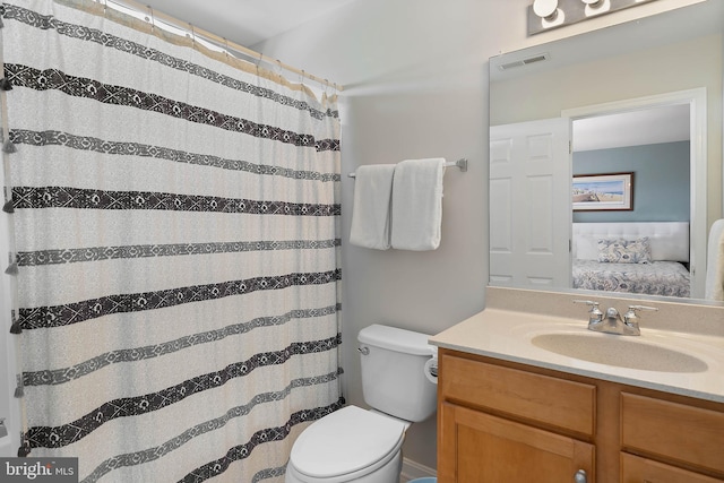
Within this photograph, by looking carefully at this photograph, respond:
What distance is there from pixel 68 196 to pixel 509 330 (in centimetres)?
150

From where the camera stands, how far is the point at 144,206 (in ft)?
4.41

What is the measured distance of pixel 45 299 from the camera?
1126mm

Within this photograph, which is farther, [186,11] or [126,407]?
[186,11]

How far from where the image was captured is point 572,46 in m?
1.46

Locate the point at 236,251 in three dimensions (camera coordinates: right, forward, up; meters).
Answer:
(-0.54, 1.65, -0.04)

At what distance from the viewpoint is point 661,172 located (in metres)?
1.33

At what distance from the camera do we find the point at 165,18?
4.49ft

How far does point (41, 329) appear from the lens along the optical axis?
3.67 feet

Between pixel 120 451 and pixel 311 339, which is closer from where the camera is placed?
pixel 120 451

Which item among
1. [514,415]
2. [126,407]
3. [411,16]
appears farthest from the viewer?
[411,16]

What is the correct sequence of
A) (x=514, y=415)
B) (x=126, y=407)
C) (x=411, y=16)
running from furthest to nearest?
(x=411, y=16)
(x=126, y=407)
(x=514, y=415)

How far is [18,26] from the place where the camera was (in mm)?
1080

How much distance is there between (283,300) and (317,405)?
627 mm

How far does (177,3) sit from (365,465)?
2384 mm

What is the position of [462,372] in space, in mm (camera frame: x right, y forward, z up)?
(314, 1192, -412)

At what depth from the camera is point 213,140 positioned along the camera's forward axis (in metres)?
1.56

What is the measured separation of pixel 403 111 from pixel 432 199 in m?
0.52

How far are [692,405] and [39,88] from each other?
6.28 feet

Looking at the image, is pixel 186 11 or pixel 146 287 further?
pixel 186 11

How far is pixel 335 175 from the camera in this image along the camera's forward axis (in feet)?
6.91

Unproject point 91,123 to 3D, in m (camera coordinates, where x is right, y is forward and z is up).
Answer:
(-0.87, 1.22, 0.38)

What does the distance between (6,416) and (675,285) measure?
2.20 metres
